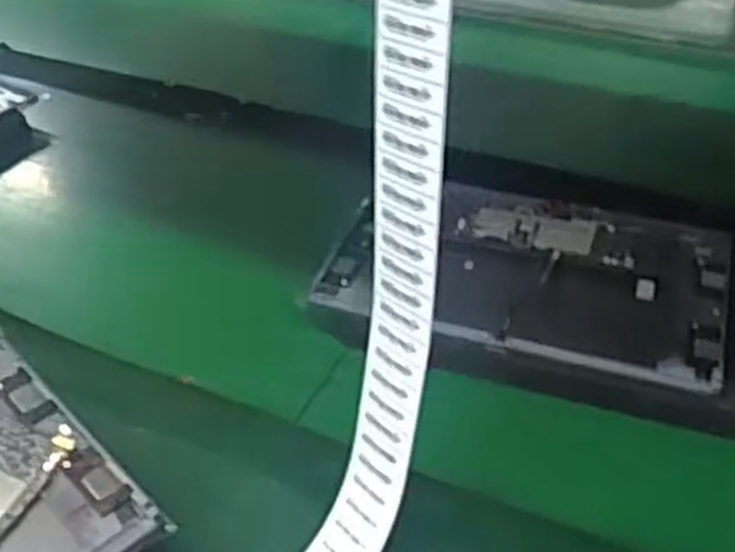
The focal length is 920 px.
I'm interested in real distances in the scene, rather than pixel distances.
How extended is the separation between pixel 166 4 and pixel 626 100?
71.7 cm

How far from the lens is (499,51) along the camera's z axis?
1.318 m

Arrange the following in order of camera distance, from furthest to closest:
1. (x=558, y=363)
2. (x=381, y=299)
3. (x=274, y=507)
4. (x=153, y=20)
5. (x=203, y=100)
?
(x=153, y=20)
(x=203, y=100)
(x=558, y=363)
(x=274, y=507)
(x=381, y=299)

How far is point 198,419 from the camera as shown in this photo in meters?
0.549

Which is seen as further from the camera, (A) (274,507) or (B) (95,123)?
(B) (95,123)

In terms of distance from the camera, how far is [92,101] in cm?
87.1

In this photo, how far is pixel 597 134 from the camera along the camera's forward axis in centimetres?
126.3

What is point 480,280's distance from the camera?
24.75 inches

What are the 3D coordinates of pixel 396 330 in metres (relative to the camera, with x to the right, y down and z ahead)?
(0.013, 0.024, 0.416)

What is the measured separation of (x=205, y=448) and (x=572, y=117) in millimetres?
897

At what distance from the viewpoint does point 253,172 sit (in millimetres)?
875

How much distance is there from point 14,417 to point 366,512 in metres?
0.190

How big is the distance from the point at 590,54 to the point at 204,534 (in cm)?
93.6

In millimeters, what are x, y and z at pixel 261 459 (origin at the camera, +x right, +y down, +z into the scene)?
(-60, 103, 530)

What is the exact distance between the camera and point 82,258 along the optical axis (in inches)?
34.89

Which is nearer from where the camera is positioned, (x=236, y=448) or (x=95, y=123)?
(x=236, y=448)

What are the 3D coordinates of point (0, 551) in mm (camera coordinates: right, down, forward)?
(-167, 124, 429)

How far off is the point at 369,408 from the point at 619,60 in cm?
89.1

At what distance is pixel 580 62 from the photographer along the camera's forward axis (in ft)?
4.069

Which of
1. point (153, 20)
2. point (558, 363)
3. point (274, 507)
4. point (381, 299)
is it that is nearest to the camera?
point (381, 299)

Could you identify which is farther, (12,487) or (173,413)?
(173,413)

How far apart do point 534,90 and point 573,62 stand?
0.079 meters

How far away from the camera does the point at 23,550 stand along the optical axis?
43.0 cm
